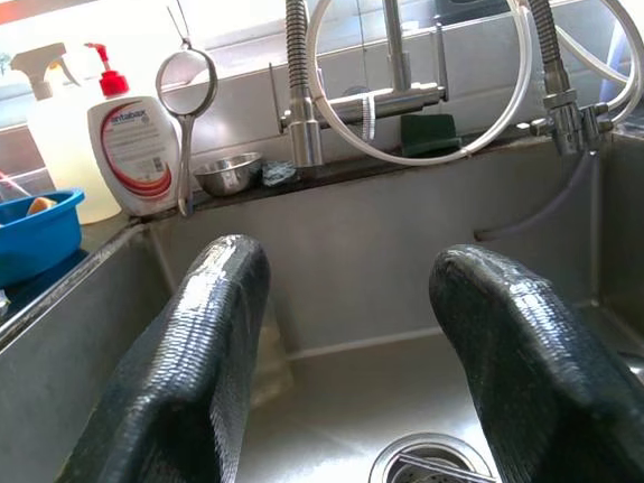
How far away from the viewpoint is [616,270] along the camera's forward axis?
49.0 centimetres

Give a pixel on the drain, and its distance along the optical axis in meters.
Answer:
(434,466), 0.413 meters

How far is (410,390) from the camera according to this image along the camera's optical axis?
50.5cm

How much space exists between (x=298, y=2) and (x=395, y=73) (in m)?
0.19

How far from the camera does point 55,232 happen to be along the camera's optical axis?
15.63 inches

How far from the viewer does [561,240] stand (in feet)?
1.72

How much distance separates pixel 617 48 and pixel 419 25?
0.728 feet

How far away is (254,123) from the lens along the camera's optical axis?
0.54 metres

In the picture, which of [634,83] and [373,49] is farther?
[373,49]

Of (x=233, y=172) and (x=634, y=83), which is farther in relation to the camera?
(x=233, y=172)

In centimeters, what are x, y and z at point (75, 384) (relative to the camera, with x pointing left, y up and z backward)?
(19.5, -11.3, -35.6)

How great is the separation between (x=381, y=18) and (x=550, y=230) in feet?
1.02

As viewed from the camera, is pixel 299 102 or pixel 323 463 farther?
pixel 323 463

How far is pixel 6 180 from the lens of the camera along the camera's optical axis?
1.721 feet

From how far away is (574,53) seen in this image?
43.2 centimetres

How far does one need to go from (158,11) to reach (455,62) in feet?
1.16

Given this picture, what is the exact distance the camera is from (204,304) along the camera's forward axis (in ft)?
0.22

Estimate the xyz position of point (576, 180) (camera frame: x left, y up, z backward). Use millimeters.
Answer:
(-286, 69, -497)
